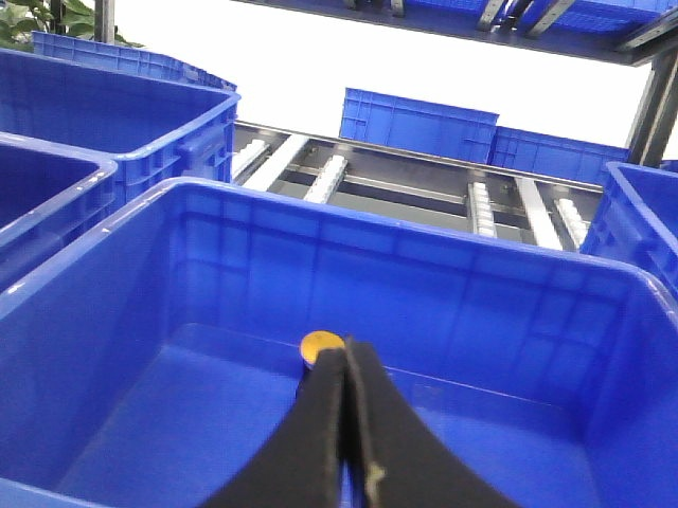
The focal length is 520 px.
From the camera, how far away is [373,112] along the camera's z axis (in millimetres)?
1472

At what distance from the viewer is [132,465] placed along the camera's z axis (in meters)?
0.392

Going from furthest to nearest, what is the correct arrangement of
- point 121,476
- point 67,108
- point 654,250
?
1. point 67,108
2. point 654,250
3. point 121,476

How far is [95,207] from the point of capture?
0.451 meters

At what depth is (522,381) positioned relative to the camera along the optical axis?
0.501 meters

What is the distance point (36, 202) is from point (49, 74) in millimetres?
378

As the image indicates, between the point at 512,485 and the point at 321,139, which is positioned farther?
the point at 321,139

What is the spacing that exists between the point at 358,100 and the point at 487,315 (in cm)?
109.5

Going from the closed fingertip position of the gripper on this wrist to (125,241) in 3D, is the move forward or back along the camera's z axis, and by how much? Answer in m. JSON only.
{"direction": "forward", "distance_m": 0.280}

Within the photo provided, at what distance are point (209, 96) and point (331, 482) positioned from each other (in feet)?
2.496

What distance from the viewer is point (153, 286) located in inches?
17.99

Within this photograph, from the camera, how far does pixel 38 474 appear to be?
0.342 meters

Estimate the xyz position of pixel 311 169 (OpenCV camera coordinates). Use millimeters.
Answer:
(-51, -157, 1132)

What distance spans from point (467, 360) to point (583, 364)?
0.333 ft

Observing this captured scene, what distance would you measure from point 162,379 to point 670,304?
0.419m

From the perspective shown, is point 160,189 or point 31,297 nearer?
point 31,297

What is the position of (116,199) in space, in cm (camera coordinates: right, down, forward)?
(-20.3, -3.9, 48.6)

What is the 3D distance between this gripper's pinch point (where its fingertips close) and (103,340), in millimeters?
330

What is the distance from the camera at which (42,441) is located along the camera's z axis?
34.2cm

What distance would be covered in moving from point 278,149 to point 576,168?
3.897 ft

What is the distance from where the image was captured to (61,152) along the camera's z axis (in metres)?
0.480

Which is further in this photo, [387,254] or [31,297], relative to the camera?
[387,254]

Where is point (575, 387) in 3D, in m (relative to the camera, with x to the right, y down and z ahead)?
(0.224, 0.136, 0.491)

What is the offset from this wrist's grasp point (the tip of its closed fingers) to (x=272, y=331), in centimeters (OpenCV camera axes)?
(-6.6, 5.9, 41.0)

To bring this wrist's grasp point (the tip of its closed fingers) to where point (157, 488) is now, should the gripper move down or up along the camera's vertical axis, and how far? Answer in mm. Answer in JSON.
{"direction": "down", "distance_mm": 147}

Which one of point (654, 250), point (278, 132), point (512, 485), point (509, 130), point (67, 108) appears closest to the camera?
point (512, 485)

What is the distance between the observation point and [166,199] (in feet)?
1.482
